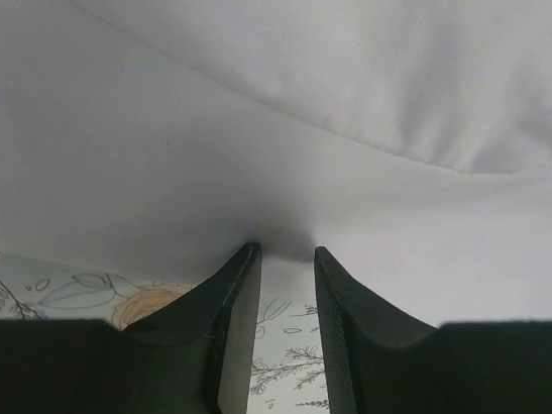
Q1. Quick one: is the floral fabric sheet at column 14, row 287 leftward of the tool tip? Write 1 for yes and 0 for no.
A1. 1

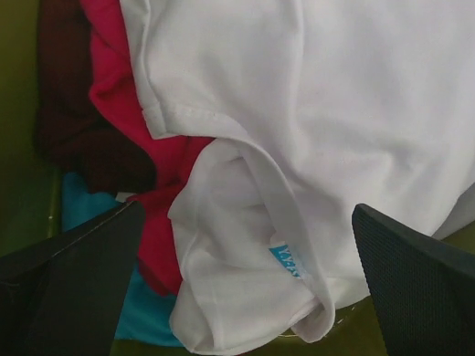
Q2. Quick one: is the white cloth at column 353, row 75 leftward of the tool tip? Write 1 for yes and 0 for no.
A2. 0

